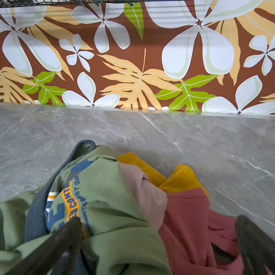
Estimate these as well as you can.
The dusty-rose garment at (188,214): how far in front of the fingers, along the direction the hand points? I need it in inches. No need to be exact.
4
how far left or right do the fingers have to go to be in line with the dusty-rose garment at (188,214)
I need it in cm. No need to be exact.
right: 5
